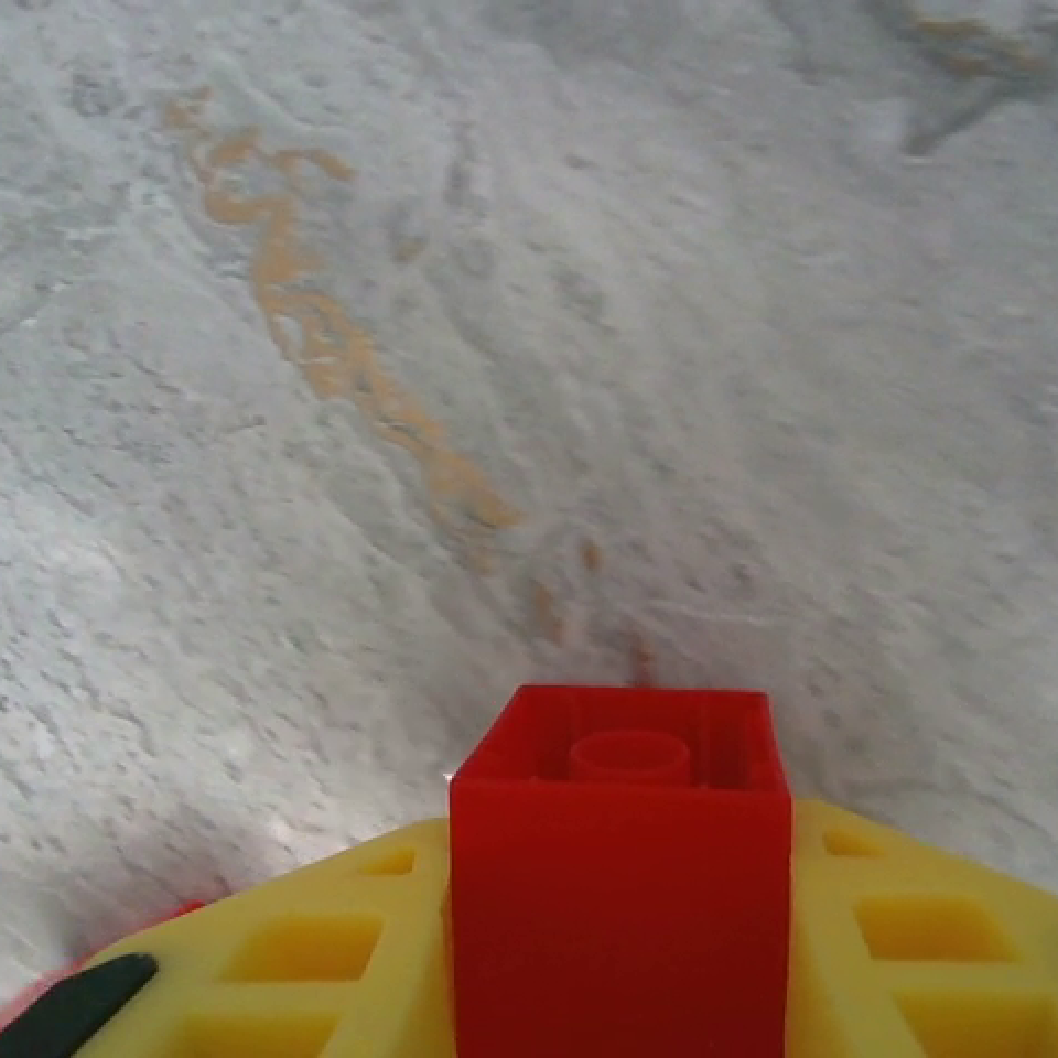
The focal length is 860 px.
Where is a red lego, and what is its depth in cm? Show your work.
Location: (620, 871)
Edges: (450, 871), (790, 871)
Apparent span = 790 − 450 = 340 px
Physical span ≈ 2.9 cm
Distance from the camera = focal length × physical span ÷ apparent span = 860 × 2.9 ÷ 340 = 7.3 cm
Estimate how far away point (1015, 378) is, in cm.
10.2
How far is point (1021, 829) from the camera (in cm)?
10.7
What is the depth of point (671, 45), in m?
0.103
